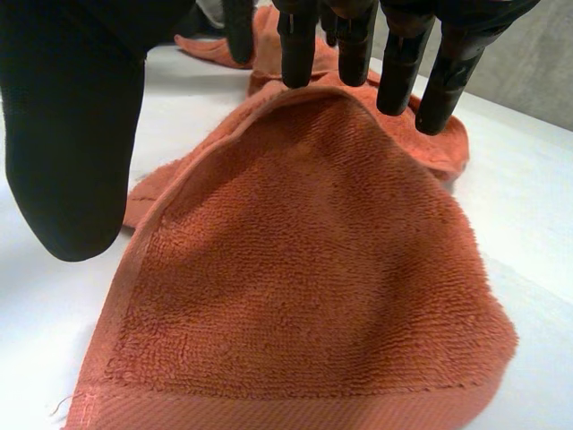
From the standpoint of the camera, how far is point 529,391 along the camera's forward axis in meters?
0.16

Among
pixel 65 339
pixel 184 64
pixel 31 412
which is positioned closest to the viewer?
pixel 31 412

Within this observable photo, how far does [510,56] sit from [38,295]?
2.501 feet

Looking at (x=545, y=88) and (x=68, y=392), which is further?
(x=545, y=88)

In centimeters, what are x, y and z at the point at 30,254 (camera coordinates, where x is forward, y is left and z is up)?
(19.1, 13.8, -2.3)

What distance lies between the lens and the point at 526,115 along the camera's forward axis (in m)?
0.63

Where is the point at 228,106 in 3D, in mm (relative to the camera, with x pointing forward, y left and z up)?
(385, 60, 116)

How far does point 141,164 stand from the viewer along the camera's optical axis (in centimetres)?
28.6

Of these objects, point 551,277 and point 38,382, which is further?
point 551,277

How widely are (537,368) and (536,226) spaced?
0.459 ft

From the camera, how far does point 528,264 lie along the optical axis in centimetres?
22.5

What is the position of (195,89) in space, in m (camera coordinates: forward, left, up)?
(0.408, 0.102, 0.142)

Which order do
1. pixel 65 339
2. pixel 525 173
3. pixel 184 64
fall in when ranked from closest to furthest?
pixel 65 339 → pixel 525 173 → pixel 184 64

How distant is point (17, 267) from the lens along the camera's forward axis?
0.18 metres

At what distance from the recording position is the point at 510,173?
13.63 inches

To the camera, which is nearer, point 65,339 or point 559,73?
point 65,339

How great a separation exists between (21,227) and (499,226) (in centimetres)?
31.6

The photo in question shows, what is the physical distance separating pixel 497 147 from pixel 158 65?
0.43 metres

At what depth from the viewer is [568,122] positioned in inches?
23.55

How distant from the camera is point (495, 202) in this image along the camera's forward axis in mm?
285

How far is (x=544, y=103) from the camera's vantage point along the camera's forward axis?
0.61 metres

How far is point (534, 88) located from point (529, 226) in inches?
19.31

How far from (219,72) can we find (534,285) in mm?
410
